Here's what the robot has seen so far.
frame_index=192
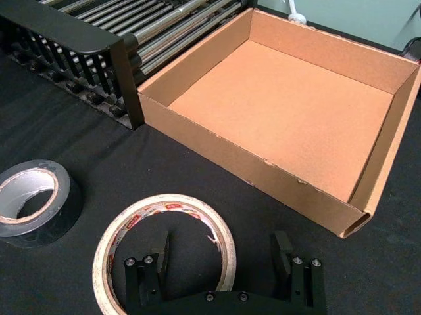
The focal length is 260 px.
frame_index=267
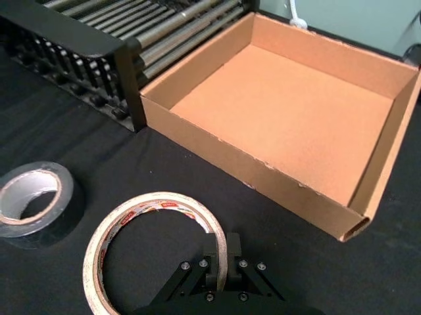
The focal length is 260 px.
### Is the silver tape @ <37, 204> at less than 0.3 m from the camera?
Yes

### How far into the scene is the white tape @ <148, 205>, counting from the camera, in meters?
0.195 m

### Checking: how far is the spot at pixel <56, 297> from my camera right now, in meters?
0.163 m

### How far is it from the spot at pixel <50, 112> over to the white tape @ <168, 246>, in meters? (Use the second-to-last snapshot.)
0.192 m

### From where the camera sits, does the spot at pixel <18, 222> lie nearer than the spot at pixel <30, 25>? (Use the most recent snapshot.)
Yes

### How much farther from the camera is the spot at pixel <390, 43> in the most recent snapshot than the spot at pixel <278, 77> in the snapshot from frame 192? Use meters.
0.049 m

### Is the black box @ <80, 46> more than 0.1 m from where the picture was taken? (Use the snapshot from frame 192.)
Yes

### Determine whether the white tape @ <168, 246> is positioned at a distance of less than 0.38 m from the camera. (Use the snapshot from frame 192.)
Yes

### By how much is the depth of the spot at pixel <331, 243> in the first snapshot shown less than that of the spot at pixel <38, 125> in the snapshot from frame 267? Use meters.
0.069 m

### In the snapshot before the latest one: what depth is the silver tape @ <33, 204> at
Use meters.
0.199 m

